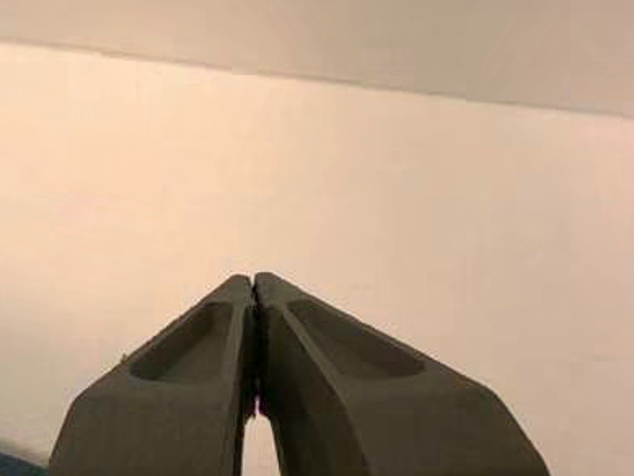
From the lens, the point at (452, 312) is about 50.2 centimetres away.
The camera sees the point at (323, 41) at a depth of 54.2 centimetres.
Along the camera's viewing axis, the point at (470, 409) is 8.5 centimetres out.
